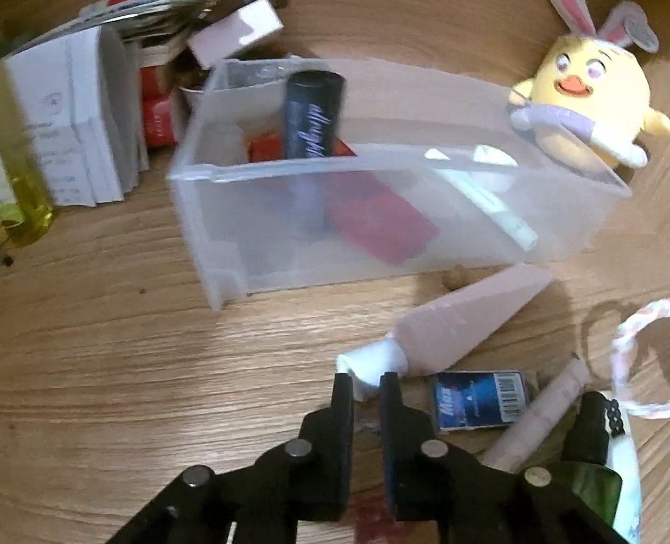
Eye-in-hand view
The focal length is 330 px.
- Depth reading at point column 538, row 156 in centimeters?
- 23.5 centimeters.
- Which is farther out, point column 451, row 39 or point column 192, row 277?
- Point column 451, row 39.
- Which one is farther, camera-wise: point column 603, row 170 or point column 401, row 538?
- Point column 603, row 170.
